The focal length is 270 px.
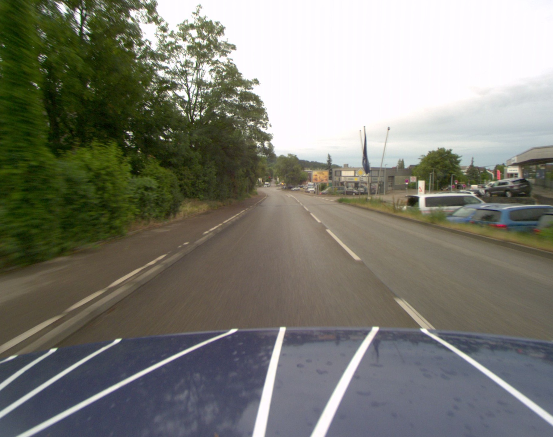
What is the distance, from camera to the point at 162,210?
1116cm

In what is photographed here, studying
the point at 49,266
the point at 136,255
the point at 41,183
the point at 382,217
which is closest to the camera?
the point at 41,183

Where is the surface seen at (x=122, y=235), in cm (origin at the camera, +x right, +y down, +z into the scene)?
(-453, 49, 832)

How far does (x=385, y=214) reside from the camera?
1435cm

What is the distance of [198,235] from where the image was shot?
31.3 ft

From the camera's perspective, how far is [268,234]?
10.0 m

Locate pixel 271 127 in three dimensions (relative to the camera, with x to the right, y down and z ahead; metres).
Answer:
(-0.42, -7.63, 22.35)

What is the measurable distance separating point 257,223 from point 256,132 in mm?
8388

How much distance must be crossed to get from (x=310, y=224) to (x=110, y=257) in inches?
284

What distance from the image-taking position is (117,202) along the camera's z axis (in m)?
8.38

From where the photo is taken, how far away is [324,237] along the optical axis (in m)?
8.65

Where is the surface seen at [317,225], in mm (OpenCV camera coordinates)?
(1673, 263, 11080)

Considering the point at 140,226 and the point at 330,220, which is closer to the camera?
the point at 140,226

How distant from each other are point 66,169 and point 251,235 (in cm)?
556

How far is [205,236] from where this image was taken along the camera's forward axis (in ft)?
30.6

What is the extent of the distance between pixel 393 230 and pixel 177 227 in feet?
26.7

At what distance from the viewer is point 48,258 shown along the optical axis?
567 centimetres

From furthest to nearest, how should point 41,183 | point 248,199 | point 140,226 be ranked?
point 248,199 > point 140,226 > point 41,183

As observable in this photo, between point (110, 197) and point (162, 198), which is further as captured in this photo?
point (162, 198)

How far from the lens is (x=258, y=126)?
20942mm

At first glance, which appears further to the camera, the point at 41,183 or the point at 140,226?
the point at 140,226

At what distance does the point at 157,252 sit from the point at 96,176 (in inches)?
107

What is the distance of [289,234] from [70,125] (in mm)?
12222
